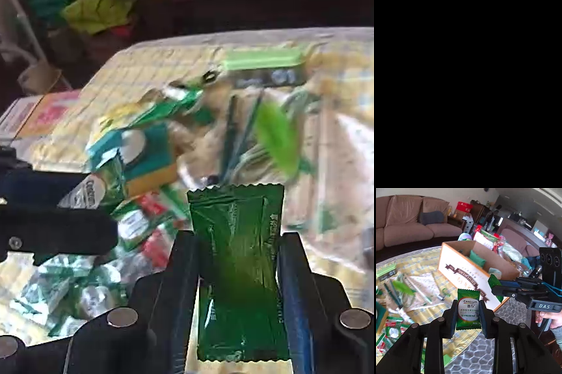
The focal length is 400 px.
If I'm looking through this camera, how far away is the plain green sachet at pixel x=240, y=268 (m)?
=> 0.118m.
Distance of point x=93, y=220 from the lens (m)?
=> 0.145m.
depth check: point x=354, y=134 vs point x=65, y=127, which is farther
=> Point x=65, y=127.
